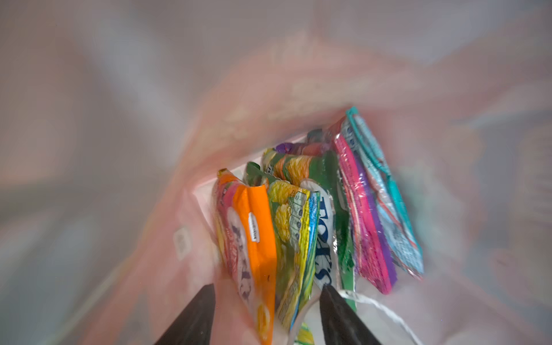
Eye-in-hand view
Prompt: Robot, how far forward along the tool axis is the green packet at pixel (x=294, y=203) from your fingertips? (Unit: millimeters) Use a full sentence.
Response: For the fingertips to be even with the green packet at pixel (x=294, y=203), the arm must advance 66 millimeters.

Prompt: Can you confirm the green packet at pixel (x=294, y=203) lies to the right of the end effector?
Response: Yes.

